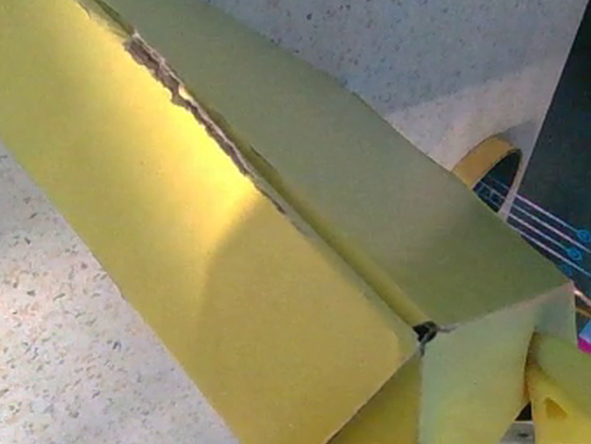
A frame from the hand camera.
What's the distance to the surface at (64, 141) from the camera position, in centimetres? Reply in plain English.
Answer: The range from the camera to the surface at (64, 141) is 11.8 cm.
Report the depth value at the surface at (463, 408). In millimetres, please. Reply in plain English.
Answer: In camera coordinates, the surface at (463, 408) has a depth of 111 mm.
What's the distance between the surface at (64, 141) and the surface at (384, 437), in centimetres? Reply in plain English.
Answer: A straight line from the surface at (64, 141) to the surface at (384, 437) would be 7.2 cm long.
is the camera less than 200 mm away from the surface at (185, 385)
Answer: No.
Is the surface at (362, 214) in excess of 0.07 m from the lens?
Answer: Yes.
